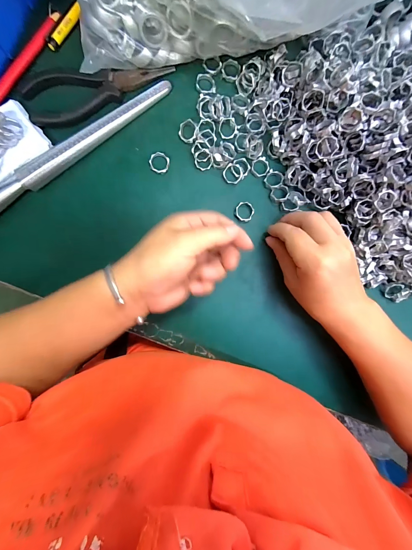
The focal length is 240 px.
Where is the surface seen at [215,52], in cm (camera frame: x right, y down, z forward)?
(1.0, -23.5, 24.9)

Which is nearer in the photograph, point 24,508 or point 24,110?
point 24,508

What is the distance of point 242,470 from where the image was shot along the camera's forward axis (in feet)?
0.496

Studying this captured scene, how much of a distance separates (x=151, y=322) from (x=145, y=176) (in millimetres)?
162

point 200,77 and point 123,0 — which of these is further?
point 200,77

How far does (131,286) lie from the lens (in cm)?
18.3

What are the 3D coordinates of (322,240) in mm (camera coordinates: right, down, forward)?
(108, -32, 219)

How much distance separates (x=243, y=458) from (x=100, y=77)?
0.359m

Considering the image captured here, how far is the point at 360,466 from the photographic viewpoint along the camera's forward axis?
0.567ft

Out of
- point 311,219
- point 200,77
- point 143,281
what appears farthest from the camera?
point 200,77

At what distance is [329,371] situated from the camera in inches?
11.37

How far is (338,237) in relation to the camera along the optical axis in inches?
8.63

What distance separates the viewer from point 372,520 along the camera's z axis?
141 mm

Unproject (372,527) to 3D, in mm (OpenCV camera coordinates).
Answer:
(97, 147, 138)

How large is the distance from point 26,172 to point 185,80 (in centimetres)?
19.4

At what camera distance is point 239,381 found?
0.211m

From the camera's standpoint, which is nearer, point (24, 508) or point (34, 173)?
point (24, 508)

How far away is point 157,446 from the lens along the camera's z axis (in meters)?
0.135

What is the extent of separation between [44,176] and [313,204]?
0.290 m

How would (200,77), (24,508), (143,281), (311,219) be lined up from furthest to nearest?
(200,77), (311,219), (143,281), (24,508)

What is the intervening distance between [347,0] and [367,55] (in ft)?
0.261

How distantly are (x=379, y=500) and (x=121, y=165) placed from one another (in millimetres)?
351

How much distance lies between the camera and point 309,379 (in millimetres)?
290
